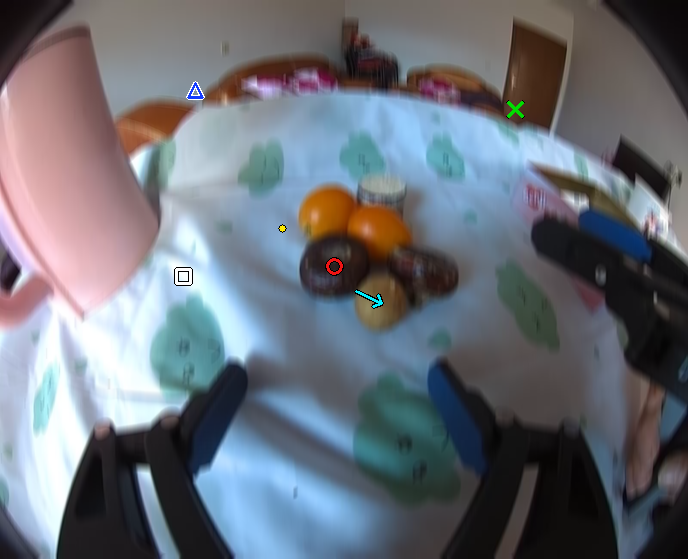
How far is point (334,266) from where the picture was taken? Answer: About 5.1 inches
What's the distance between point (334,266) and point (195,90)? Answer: About 103.4 inches
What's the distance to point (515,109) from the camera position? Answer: About 101.6 inches
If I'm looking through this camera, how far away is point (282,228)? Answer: About 7.0 inches
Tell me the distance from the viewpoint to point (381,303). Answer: About 4.6 inches
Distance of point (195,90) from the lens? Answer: About 61.3 inches
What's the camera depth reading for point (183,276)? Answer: About 5.8 inches
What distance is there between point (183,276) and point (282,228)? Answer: About 3.0 inches
